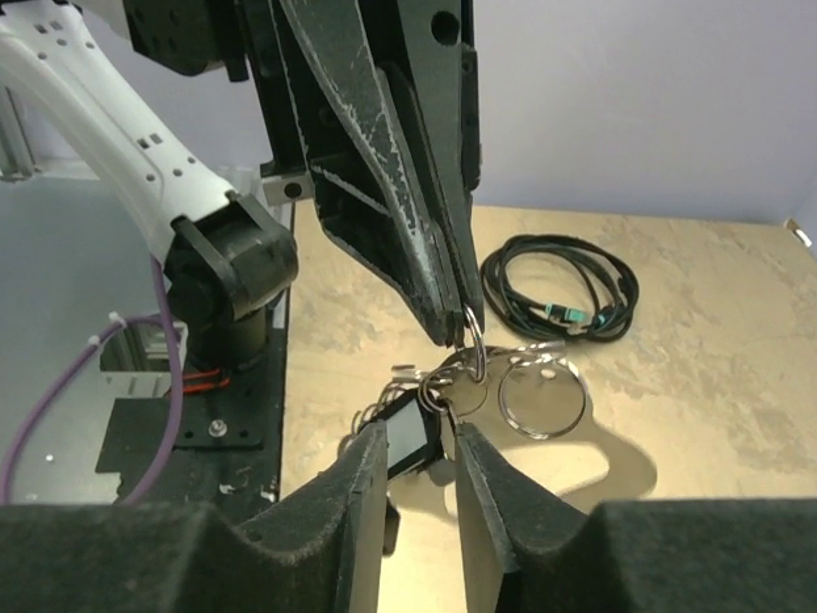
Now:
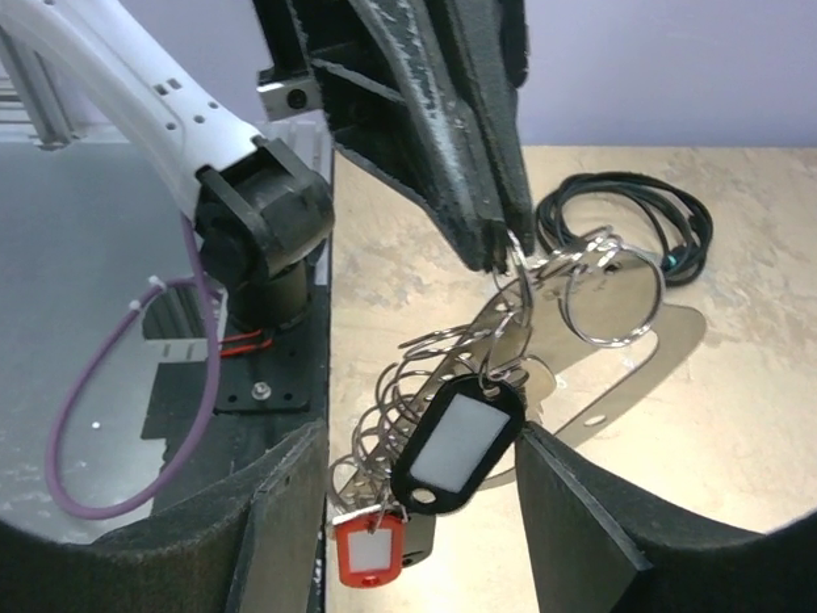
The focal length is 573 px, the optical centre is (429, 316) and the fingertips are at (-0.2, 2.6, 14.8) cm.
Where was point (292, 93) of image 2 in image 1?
[289, 186]
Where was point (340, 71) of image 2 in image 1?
[336, 180]
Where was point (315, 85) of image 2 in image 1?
[310, 182]
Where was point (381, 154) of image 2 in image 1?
[363, 243]
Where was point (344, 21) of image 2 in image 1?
[339, 139]
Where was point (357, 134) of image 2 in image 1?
[342, 223]
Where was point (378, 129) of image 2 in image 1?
[360, 223]
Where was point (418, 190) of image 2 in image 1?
[394, 278]
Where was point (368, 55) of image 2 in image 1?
[357, 168]
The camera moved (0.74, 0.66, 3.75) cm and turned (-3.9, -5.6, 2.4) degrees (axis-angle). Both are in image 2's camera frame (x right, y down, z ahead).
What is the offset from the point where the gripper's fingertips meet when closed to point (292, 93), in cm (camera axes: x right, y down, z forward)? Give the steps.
Same point in image 1: (289, 186)
Lens distortion: small
Without the rotation = (289, 186) rotated by (3.9, 5.6, -2.4) degrees = (339, 152)
Parallax in y = 152 - 93 = 59 px
Pixels from centre = 152 - 316 = -164 px
Depth = (focal length * move down - pixels from centre * move ahead) / parallax = (573 * 0.66 - (-164) * 3.75) / 59 = (378.18 - (-615)) / 59 = 993.18 / 59 = 16.8 cm
Right of the camera = (x - centre x) * depth / focal length = (292 - 429) * 16.8 / 573 = -4.0 cm
Down from the camera = (y - centre y) * depth / focal length = (93 - 316) * 16.8 / 573 = -6.5 cm
From the fingertips = (right, down, depth) - fingertips = (-4.0, -6.5, 16.8) - (-0.2, 2.6, 14.8) = (-3.8, -9.1, 2.0) cm
Would closing now pinch that exact spot? no
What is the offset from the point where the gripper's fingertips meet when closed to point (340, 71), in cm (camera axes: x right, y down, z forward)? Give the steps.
Same point in image 1: (336, 180)
Lens distortion: small
Without the rotation = (336, 180) rotated by (3.9, 5.6, -2.4) degrees = (385, 143)
Parallax in y = 143 - 71 = 72 px
Pixels from centre = 143 - 316 = -173 px
Depth = (focal length * move down - pixels from centre * move ahead) / parallax = (573 * 0.66 - (-173) * 3.75) / 72 = (378.18 - (-648.75)) / 72 = 1026.93 / 72 = 14.3 cm
Right of the camera = (x - centre x) * depth / focal length = (340 - 429) * 14.3 / 573 = -2.2 cm
Down from the camera = (y - centre y) * depth / focal length = (71 - 316) * 14.3 / 573 = -6.1 cm
From the fingertips = (right, down, depth) - fingertips = (-2.2, -6.1, 14.3) - (-0.2, 2.6, 14.8) = (-2.0, -8.7, -0.5) cm
Would closing now pinch that exact spot? no
